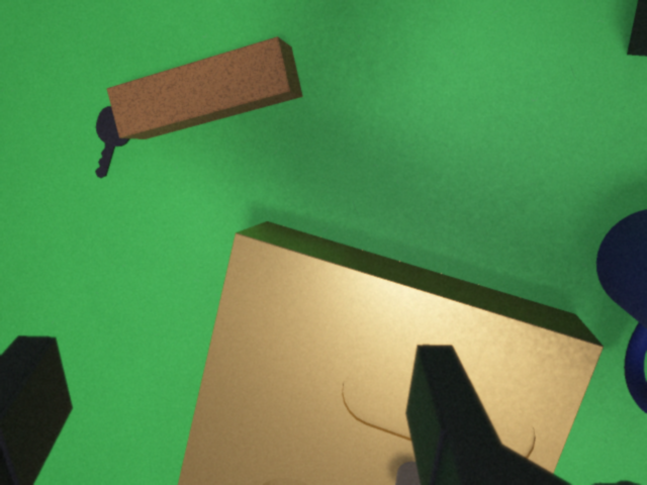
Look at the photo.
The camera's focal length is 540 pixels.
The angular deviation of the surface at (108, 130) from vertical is 90 degrees.
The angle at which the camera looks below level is 75 degrees.
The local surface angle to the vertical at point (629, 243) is 0 degrees.
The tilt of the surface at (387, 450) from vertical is 90 degrees.
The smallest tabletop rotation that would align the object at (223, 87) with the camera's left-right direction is 13 degrees.
